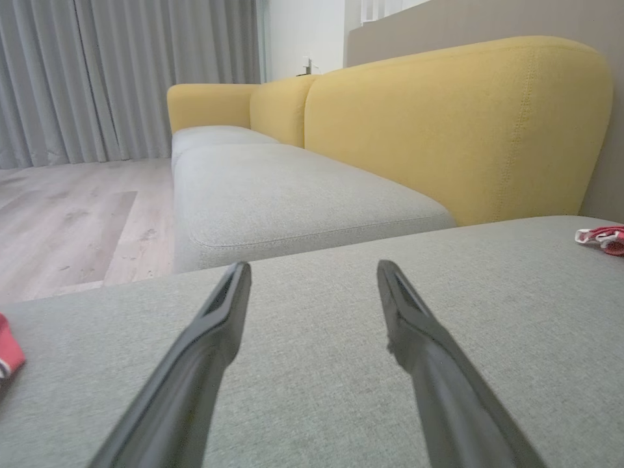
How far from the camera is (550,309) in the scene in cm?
25.8

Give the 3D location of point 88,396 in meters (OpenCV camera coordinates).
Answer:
(-0.135, 0.098, 0.183)

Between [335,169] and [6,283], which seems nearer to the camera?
[335,169]

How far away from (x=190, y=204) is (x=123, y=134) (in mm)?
3115

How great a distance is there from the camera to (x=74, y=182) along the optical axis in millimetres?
2383

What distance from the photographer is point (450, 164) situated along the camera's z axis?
29.26 inches

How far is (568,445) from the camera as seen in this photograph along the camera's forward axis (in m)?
0.154

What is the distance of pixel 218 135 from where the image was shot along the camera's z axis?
1865 mm

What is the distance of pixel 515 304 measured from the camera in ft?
0.868

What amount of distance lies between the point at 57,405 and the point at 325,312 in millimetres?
185

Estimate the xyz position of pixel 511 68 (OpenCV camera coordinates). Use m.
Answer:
(0.386, -0.320, 0.610)

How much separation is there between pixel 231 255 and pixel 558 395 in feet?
1.425

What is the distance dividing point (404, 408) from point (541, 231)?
408 millimetres

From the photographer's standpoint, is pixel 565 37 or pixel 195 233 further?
pixel 565 37

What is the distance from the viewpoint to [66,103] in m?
2.915

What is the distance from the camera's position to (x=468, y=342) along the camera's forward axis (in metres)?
0.222

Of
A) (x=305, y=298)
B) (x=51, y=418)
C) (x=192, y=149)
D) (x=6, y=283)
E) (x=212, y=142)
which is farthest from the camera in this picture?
(x=212, y=142)

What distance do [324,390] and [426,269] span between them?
189 millimetres

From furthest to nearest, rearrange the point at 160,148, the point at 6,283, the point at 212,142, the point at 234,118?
1. the point at 160,148
2. the point at 234,118
3. the point at 212,142
4. the point at 6,283

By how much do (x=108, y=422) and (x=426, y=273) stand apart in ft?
0.928

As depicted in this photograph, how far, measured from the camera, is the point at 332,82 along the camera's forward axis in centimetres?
130.2

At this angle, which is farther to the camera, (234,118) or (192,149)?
(234,118)

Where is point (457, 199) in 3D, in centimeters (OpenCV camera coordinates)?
(33.6, -7.8, 72.9)
